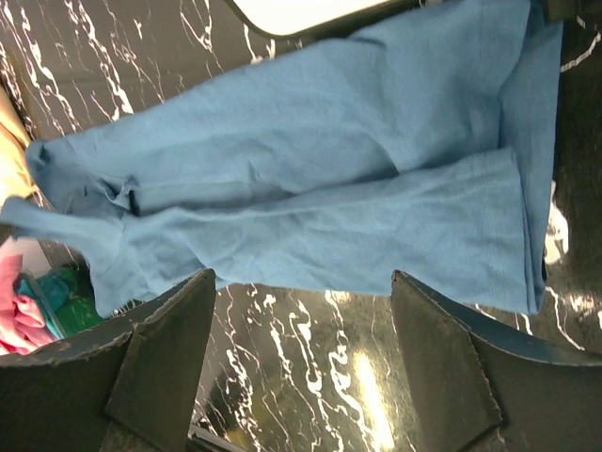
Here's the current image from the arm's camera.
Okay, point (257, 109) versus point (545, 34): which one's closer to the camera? point (545, 34)
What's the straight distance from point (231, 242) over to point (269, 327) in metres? 0.112
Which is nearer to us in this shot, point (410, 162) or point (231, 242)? point (410, 162)
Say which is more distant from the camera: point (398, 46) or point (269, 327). point (269, 327)
